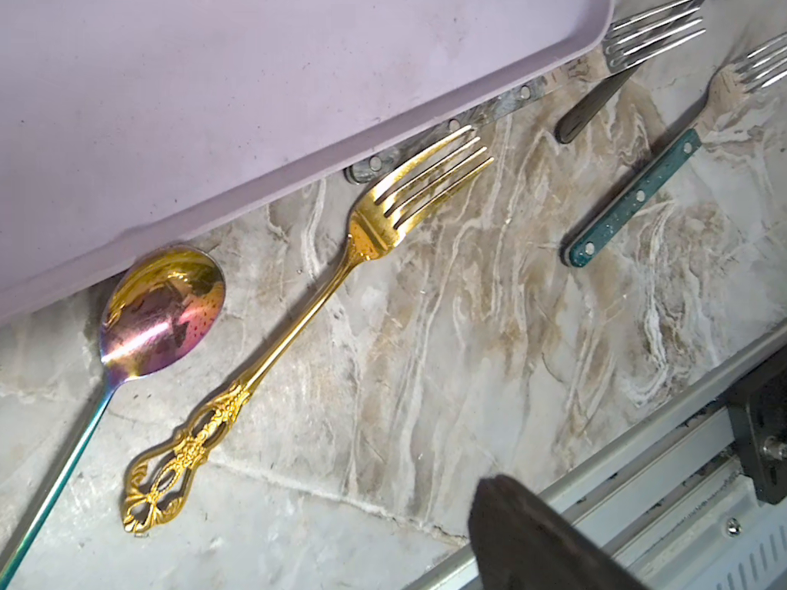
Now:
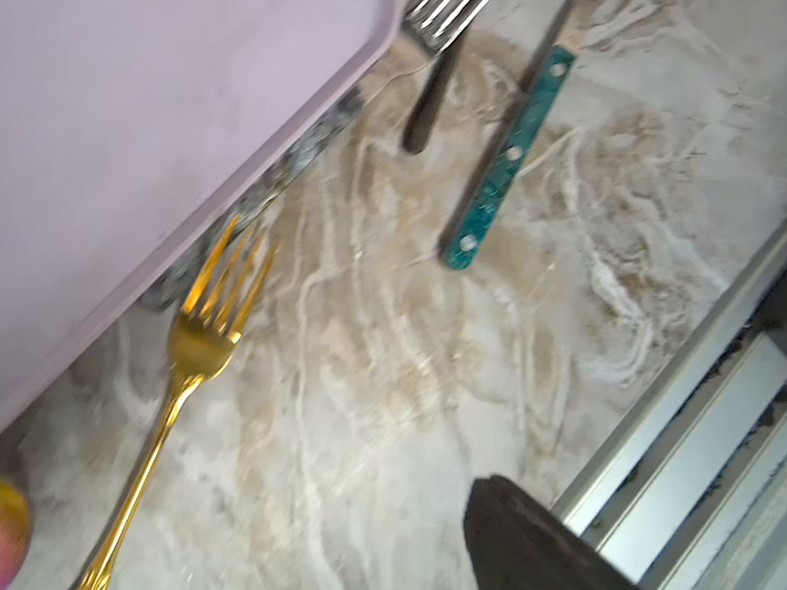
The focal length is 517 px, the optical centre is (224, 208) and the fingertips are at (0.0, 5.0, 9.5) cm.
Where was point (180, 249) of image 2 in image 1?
[393, 140]
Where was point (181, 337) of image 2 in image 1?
[362, 218]
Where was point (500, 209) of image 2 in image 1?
[616, 234]
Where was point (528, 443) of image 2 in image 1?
[568, 420]
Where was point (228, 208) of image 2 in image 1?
[438, 122]
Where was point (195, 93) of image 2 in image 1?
[433, 9]
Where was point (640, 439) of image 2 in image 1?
[627, 453]
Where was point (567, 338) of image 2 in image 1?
[616, 354]
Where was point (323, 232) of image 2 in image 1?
[491, 189]
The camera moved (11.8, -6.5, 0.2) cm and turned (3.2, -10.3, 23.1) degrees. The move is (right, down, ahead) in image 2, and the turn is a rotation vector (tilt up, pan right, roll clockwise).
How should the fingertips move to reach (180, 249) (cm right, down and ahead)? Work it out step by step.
In image 1: (393, 140)
Lens distortion: small
With the camera's turn undone = (393, 140) rotated by (-3.2, 10.3, -23.1) degrees = (460, 81)
Shift in x = 460 - 180 = 280 px
Pixels from centre = 460 - 224 = 236 px
Depth = (focal length * move right - pixels from centre * move ahead) / shift = (517 * 11.8 - 236 * 0.2) / 280 = (6100.6 - 47.2) / 280 = 6053.4 / 280 = 21.6 cm
Right of the camera = (x - centre x) * depth / focal length = (180 - 224) * 21.6 / 517 = -1.8 cm
Down from the camera = (y - centre y) * depth / focal length = (249 - 208) * 21.6 / 517 = 1.7 cm
Offset = (right, down, depth) - fingertips = (-1.8, 1.7, 21.6) - (0.0, 5.0, 9.5) = (-1.8, -3.3, 12.1) cm
Between the fingers? no
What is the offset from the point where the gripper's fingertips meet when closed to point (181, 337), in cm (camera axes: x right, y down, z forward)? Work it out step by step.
In image 1: (362, 218)
Lens distortion: small
With the camera's turn undone = (362, 218) rotated by (-3.2, 10.3, -23.1) degrees = (463, 170)
Shift in x = 463 - 181 = 282 px
Pixels from centre = 463 - 224 = 239 px
Depth = (focal length * move right - pixels from centre * move ahead) / shift = (517 * 11.8 - 239 * 0.2) / 282 = (6100.6 - 47.8) / 282 = 6052.8 / 282 = 21.5 cm
Right of the camera: about -1.8 cm
Down from the camera: about 5.0 cm
Offset = (right, down, depth) - fingertips = (-1.8, 5.0, 21.5) - (0.0, 5.0, 9.5) = (-1.8, 0.0, 12.0) cm
Between the fingers? no
